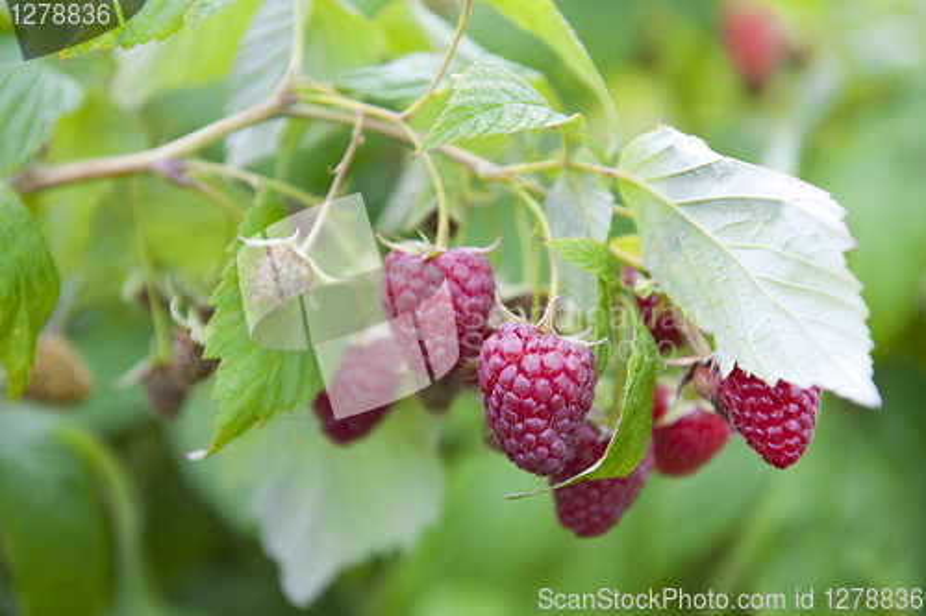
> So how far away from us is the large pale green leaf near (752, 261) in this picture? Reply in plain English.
It's 162 millimetres away.
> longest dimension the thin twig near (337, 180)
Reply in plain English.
around 24 millimetres
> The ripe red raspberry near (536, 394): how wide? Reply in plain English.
17 millimetres, roughly.
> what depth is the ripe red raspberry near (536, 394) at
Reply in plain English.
Maybe 157 millimetres.
